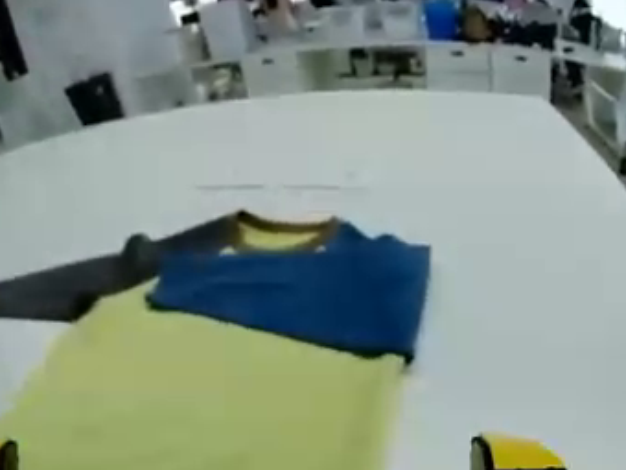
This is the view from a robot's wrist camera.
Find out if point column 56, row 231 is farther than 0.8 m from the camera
No
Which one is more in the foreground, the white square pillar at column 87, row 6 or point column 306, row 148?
Point column 306, row 148
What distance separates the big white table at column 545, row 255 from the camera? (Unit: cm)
About 39.7 cm
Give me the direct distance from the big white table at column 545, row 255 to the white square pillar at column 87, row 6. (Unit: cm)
About 320.7 cm
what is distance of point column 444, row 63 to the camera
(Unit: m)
About 2.078 m
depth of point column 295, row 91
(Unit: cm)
About 242.1 cm
